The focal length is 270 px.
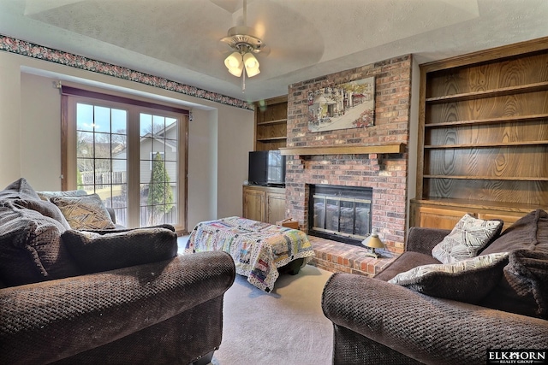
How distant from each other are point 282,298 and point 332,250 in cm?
109

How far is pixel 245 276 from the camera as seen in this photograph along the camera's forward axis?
9.13 ft

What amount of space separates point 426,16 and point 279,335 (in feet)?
9.65

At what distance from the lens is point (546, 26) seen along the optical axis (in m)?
2.43

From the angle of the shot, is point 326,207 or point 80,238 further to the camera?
point 326,207

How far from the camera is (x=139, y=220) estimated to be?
4.05 m

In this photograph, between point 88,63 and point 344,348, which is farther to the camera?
point 88,63

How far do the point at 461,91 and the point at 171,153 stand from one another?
13.8ft

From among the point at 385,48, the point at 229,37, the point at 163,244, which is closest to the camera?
the point at 163,244

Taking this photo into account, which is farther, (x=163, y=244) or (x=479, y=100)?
(x=479, y=100)

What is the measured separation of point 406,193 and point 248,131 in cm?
322

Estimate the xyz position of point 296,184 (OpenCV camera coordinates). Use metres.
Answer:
(0.35, 0.03, 4.15)

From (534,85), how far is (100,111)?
5.10 m

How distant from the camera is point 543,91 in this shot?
2900 mm

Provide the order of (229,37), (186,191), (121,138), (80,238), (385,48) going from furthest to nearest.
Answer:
(186,191)
(121,138)
(385,48)
(229,37)
(80,238)

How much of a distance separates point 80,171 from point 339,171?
3.42 m

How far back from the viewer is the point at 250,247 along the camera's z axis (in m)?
2.51

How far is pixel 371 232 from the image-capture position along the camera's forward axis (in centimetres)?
341

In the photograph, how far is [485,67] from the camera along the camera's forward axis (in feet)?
10.5

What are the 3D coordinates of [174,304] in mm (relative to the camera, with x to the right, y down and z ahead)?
(-444, 545, 1193)

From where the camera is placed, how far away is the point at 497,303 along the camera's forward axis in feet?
3.31

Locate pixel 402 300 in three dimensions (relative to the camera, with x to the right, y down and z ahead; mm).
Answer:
(478, 438, 995)

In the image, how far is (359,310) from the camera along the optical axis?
40.3 inches
